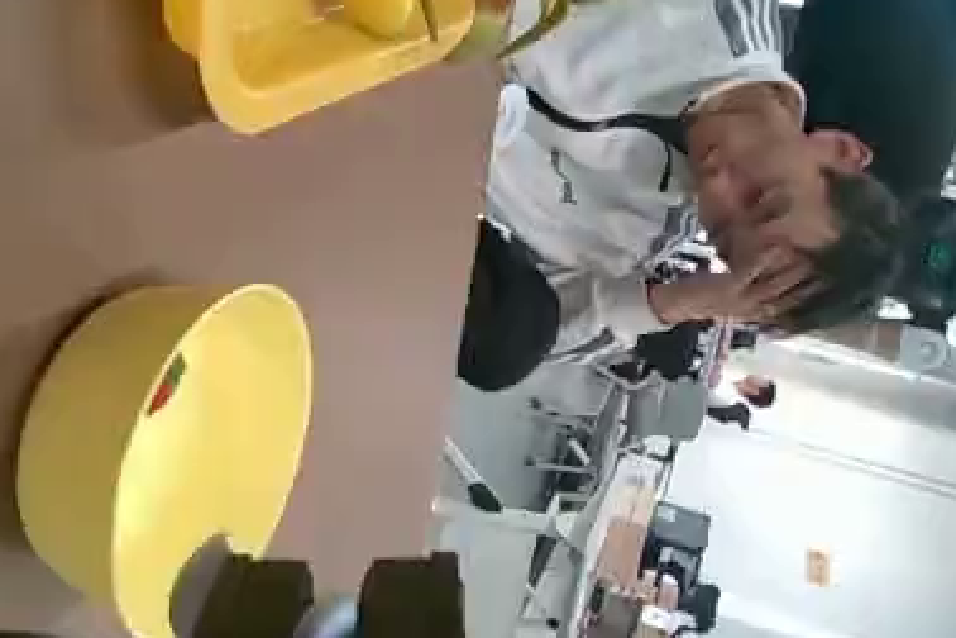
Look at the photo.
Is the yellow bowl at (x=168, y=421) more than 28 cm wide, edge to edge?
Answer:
No
